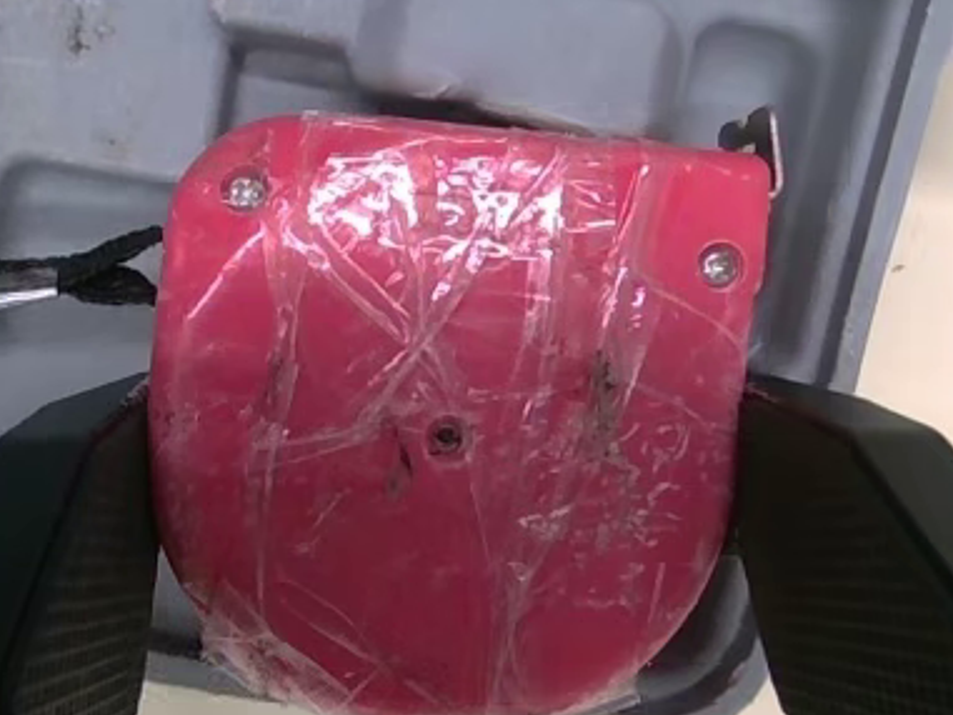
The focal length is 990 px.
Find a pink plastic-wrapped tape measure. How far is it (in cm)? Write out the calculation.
Pixel: (448, 366)
Endpoints: (152, 398), (732, 452)
Size in pixels = sqrt((732 - 152)^2 + (452 - 398)^2) = 583 px
Real size ≈ 5.4 cm
Distance = focal length * real size / size in pixels = 990 * 5.4 / 583 = 9.2 cm
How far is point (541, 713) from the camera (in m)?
0.09
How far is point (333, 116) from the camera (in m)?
0.09
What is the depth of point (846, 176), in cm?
9.9
